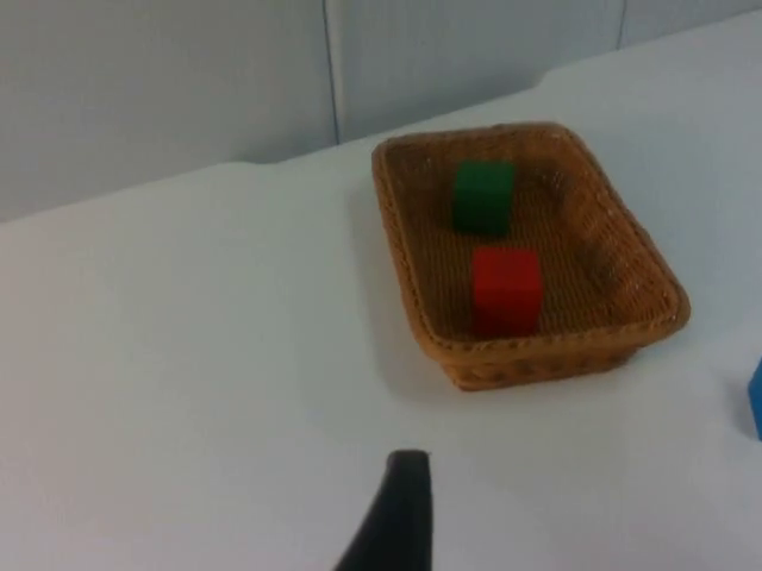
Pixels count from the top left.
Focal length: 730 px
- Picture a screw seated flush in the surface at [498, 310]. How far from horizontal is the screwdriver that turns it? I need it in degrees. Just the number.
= 1
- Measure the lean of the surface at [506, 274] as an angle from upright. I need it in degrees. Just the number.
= 89
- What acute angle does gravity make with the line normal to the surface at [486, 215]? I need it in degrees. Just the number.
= 88
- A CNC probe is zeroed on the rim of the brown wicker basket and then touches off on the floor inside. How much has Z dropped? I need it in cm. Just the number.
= 5.6
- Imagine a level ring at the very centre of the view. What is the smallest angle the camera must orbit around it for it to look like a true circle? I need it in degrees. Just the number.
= 48
